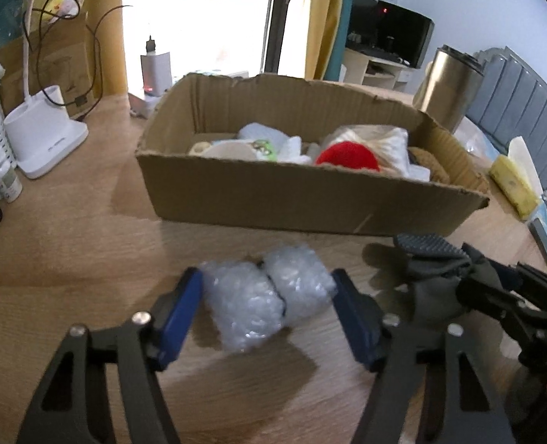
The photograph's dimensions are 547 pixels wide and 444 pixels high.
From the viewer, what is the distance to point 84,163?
0.18m

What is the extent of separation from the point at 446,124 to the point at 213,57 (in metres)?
1.16

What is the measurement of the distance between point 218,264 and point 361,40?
1.84 meters

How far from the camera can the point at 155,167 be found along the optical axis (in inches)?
4.27

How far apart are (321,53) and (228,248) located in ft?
3.24

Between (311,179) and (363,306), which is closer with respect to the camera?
(363,306)

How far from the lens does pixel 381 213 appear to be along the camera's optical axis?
14.5 cm

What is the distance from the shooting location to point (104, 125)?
0.23 meters

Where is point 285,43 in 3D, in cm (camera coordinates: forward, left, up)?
(96.9, -7.1, 92.6)

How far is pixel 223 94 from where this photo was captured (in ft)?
0.62

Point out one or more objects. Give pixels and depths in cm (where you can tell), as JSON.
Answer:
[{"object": "lamp", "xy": [45, 138]}, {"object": "ball", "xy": [346, 158], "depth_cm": 14.0}, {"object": "tabletop", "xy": [74, 257], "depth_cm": 12.5}, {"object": "bubble wrap", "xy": [266, 295], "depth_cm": 10.0}, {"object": "box", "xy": [304, 200], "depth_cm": 13.3}]

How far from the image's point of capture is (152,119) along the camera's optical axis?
0.408ft

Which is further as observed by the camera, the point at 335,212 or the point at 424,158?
the point at 424,158

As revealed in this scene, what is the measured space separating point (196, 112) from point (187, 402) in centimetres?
23.0

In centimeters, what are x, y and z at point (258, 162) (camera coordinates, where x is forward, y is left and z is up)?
(10.6, 0.7, 2.7)

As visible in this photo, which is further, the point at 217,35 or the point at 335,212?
the point at 217,35

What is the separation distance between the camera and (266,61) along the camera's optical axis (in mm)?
1019

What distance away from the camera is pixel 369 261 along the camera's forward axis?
0.527ft
